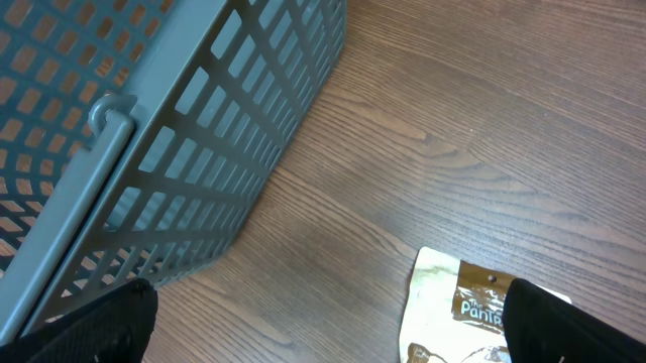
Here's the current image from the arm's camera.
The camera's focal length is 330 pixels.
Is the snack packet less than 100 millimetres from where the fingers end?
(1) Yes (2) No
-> 2
